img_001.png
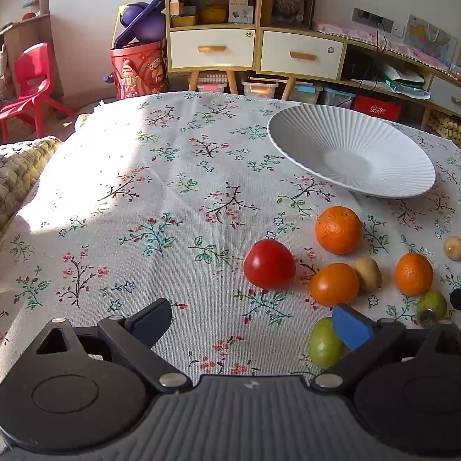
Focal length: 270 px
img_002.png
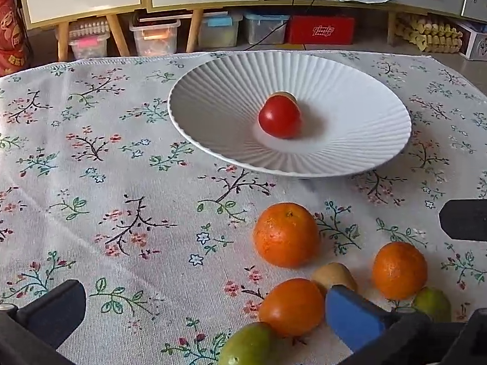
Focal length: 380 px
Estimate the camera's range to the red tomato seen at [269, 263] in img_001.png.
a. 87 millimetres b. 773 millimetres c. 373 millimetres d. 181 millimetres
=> d
